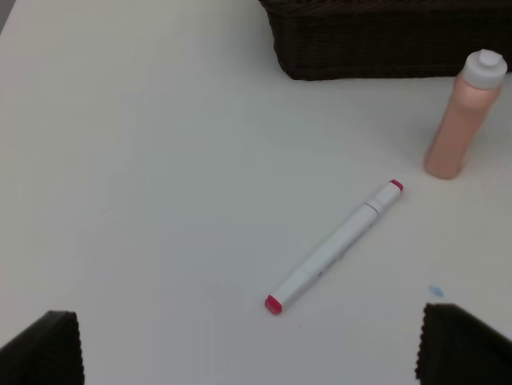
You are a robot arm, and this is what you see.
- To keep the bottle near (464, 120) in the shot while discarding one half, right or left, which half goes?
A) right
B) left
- B
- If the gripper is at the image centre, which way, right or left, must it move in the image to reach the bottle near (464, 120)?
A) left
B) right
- B
